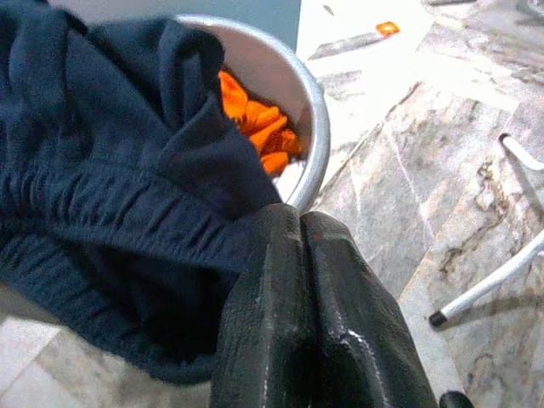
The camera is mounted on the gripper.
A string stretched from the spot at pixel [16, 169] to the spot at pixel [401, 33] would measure 54 inches.
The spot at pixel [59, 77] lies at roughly 5 inches from the camera.
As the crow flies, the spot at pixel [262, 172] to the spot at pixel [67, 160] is 3 inches.
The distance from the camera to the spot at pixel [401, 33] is 49 inches.
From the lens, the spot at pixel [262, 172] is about 6 inches away.
